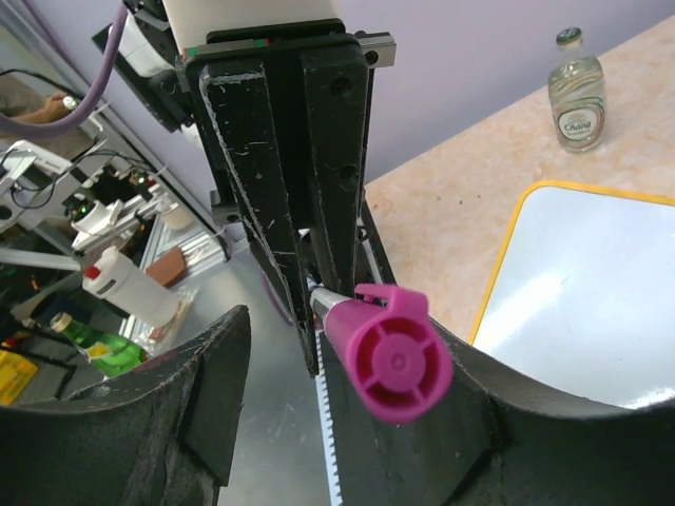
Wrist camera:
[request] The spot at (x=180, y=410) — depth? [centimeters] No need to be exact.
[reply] 9
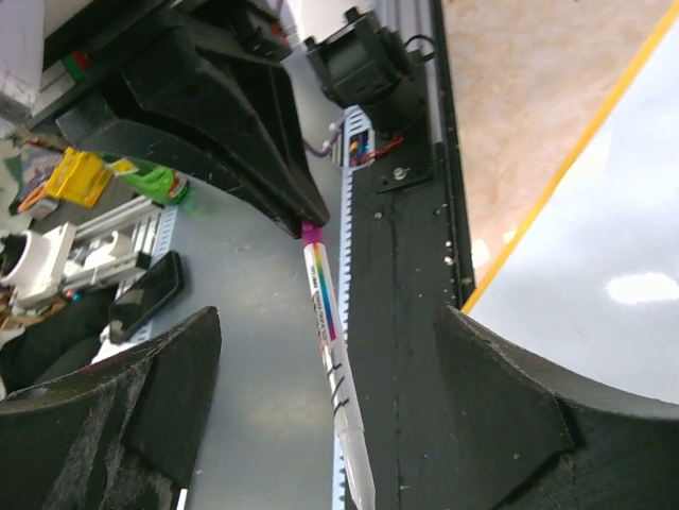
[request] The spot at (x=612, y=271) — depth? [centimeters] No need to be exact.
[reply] 23
